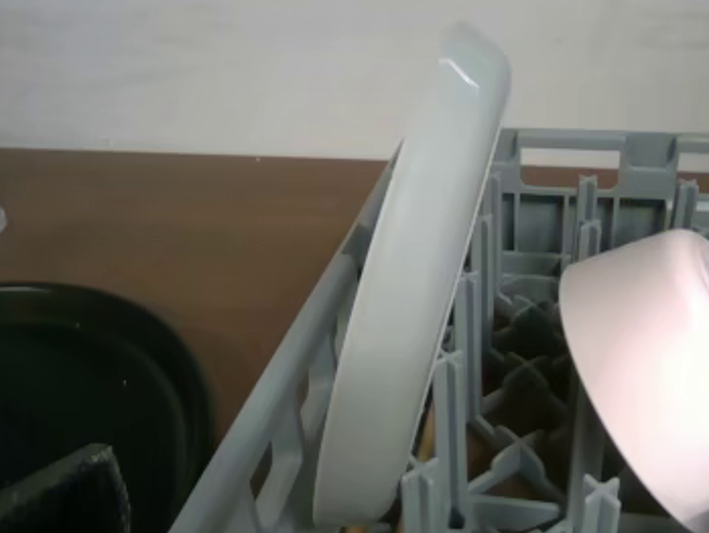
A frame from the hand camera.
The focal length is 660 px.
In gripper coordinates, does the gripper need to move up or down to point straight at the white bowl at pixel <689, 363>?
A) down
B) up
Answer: A
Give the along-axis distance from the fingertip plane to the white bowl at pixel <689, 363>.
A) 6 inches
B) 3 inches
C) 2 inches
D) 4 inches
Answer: D
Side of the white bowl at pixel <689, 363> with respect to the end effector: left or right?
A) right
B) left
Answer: A
